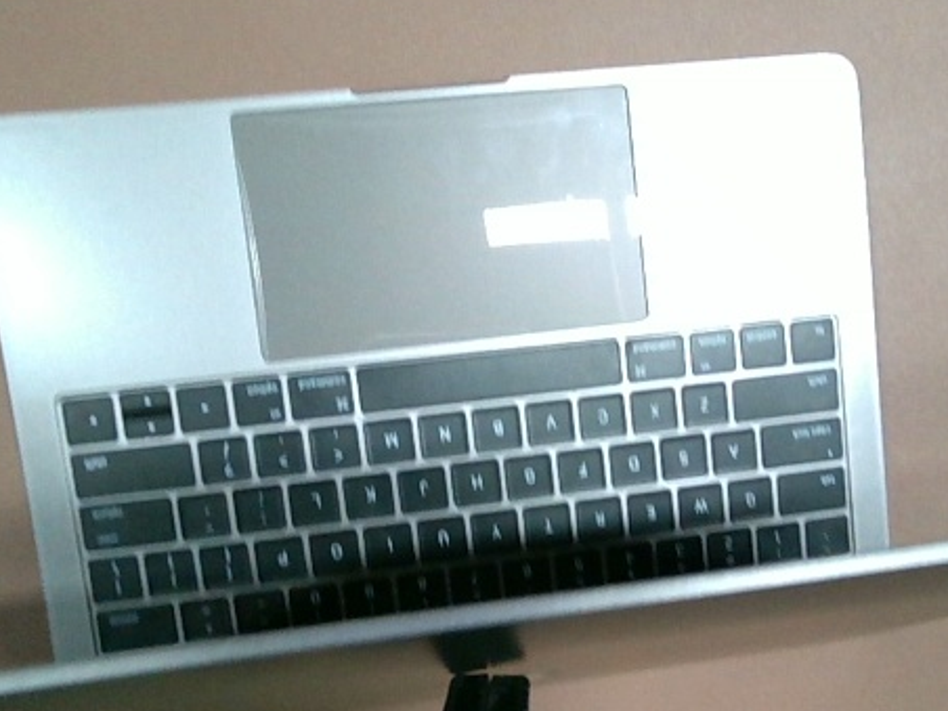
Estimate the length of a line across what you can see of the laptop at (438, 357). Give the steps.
Real size: about 30.4 cm
Edges: (11, 390), (873, 324)
Size in the image = sqrt((873 - 11)^2 + (390 - 324)^2) = 865 px
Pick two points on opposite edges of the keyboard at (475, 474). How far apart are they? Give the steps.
Real size: about 27.4 cm
Edges: (79, 525), (844, 427)
Size in the image = sqrt((844 - 79)^2 + (525 - 427)^2) = 771 px
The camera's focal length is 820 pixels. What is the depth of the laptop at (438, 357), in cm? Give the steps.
Distance from the camera = focal length * real size / size in the image = 820 * 30.4 / 865 = 28.8 cm
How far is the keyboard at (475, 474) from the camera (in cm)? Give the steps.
Distance from the camera = focal length * real size / size in the image = 820 * 27.4 / 771 = 29.1 cm
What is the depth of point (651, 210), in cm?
28.9
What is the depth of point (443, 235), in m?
0.28
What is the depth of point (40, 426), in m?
0.27
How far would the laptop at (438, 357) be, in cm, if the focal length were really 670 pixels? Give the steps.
Distance from the camera = focal length * real size / size in the image = 670 * 30.4 / 865 = 23.5 cm
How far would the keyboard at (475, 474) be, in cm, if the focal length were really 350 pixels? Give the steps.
Distance from the camera = focal length * real size / size in the image = 350 * 27.4 / 771 = 12.4 cm
